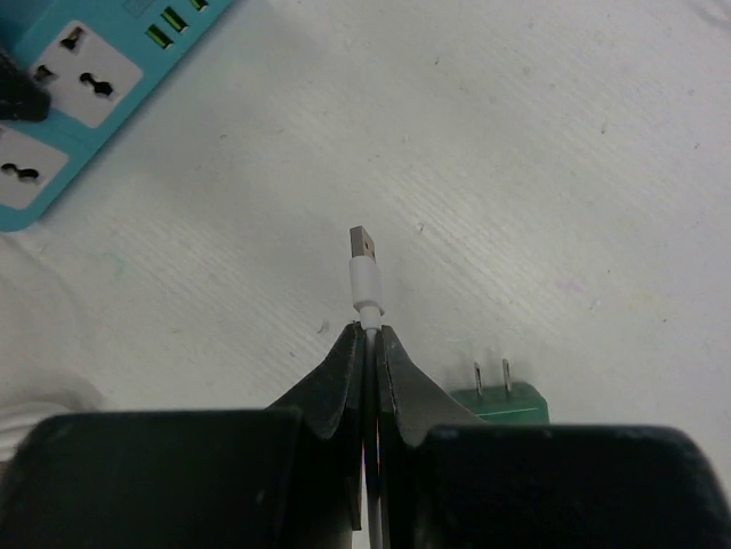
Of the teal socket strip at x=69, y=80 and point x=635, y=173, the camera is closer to the teal socket strip at x=69, y=80.
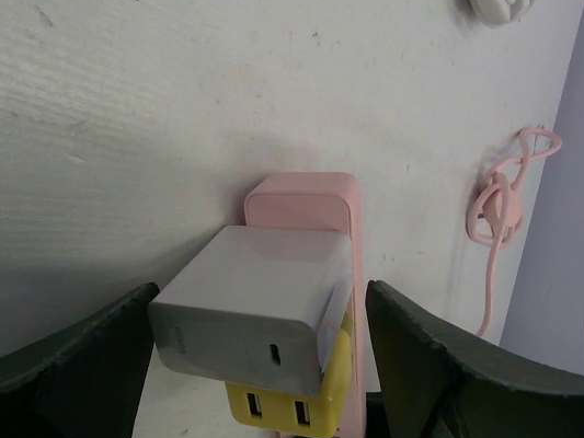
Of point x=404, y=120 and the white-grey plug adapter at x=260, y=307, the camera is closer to the white-grey plug adapter at x=260, y=307.
